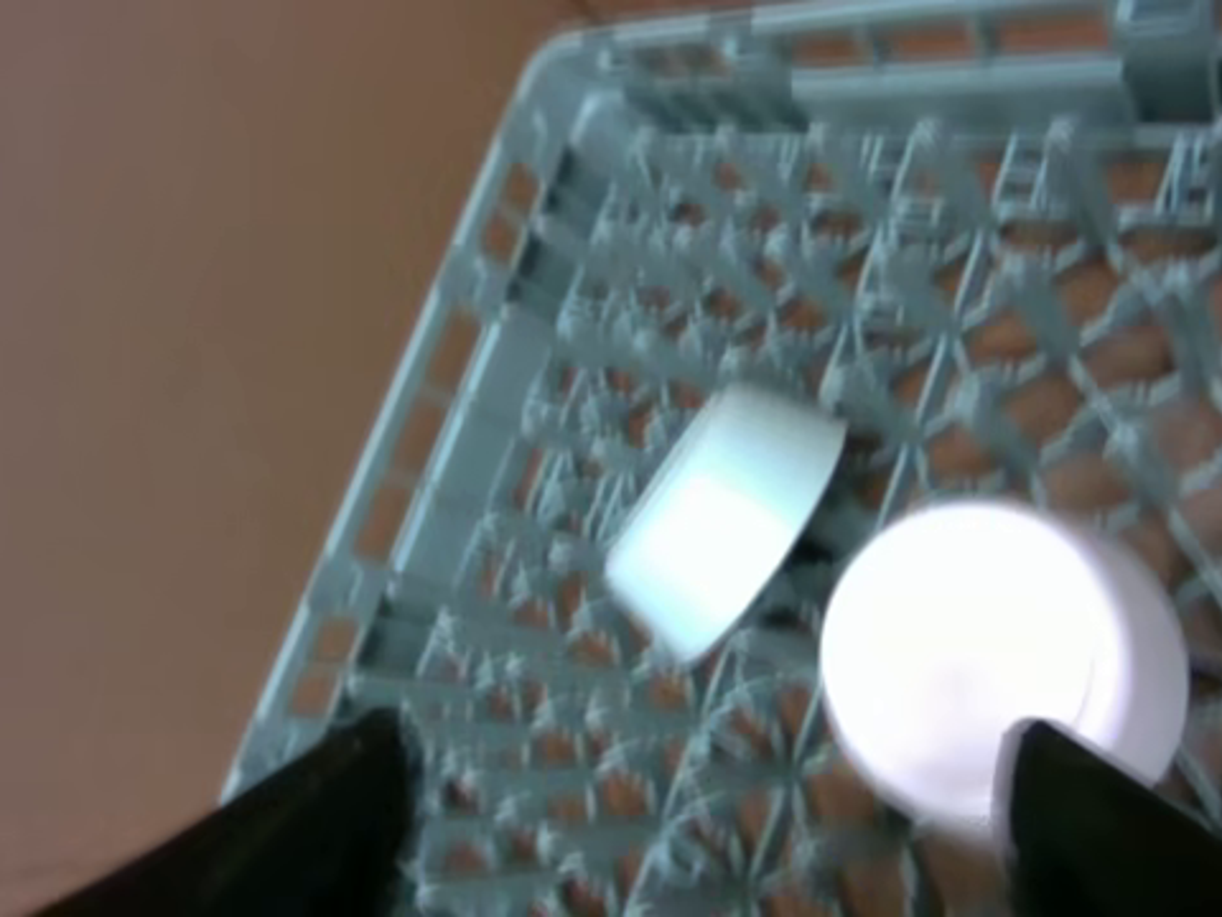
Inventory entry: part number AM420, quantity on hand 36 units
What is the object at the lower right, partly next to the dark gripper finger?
It is a round white item that looks like an upside-down cup or bowl.
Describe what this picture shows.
A blurry close view shows two pale, cup-like items in a grey plastic dish rack on a brown surface, with dark gripper fingers at the bottom edge.
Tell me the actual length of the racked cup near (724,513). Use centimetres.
~10.6 cm
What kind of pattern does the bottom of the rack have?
It has an open lattice pattern with many gaps and small upright prongs.
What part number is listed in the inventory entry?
AM420
